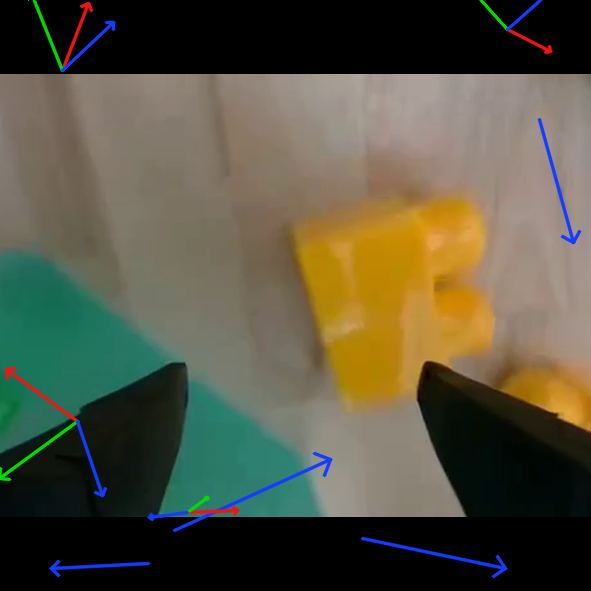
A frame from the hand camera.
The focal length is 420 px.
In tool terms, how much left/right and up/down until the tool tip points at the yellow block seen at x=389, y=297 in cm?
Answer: 3.1 centimetres right, then 0.8 centimetres up
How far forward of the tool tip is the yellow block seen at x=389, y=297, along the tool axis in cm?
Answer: 3.9 centimetres
